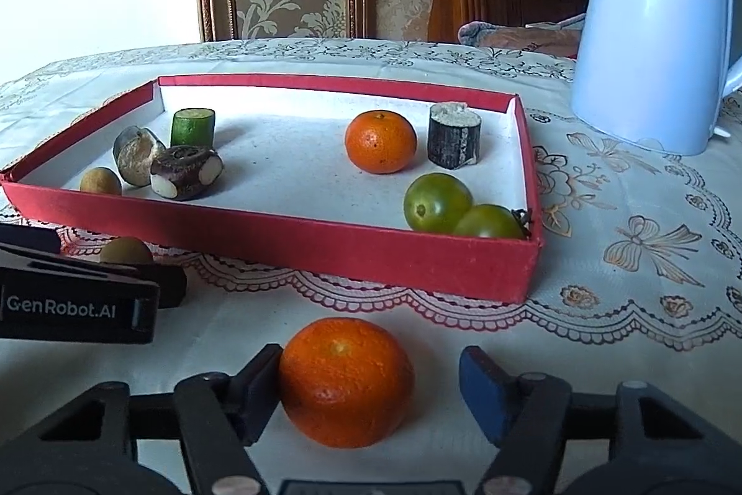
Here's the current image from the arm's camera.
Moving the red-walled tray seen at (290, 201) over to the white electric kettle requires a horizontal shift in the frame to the right.
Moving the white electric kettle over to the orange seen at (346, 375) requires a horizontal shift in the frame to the left.
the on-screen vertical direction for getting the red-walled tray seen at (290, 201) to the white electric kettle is up
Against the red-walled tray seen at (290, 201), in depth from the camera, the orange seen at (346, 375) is closer.
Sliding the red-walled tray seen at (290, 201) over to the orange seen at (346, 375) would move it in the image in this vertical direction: down.
